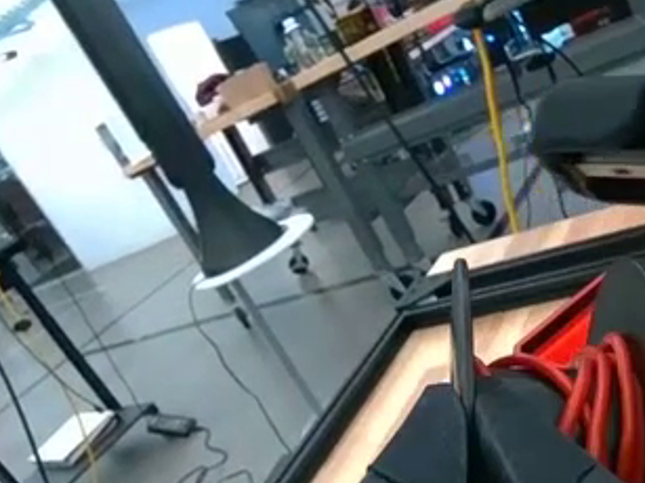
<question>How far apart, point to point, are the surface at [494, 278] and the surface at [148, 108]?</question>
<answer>1.42 metres</answer>
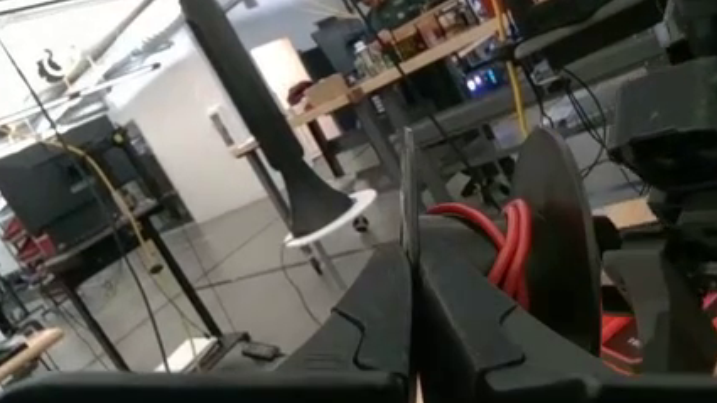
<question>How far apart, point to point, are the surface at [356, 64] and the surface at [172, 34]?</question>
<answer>3.32 metres</answer>
